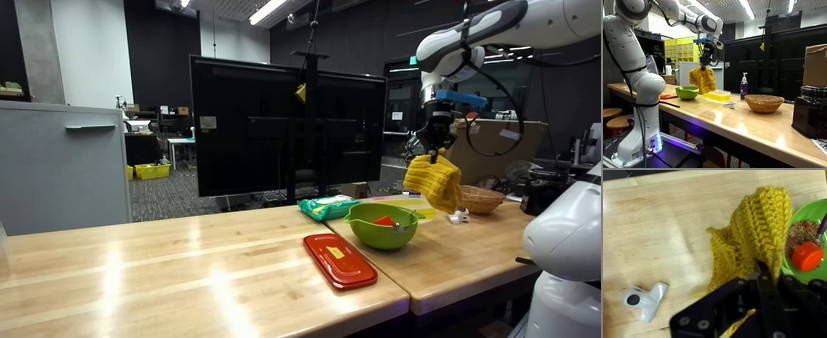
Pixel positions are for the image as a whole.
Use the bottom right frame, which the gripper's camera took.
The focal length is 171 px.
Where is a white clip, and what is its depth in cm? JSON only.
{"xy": [645, 301], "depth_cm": 34.8}
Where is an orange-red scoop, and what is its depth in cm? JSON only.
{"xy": [808, 256], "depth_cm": 34.8}
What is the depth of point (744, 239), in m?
0.16
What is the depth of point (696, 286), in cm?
39.2
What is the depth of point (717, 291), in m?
0.11
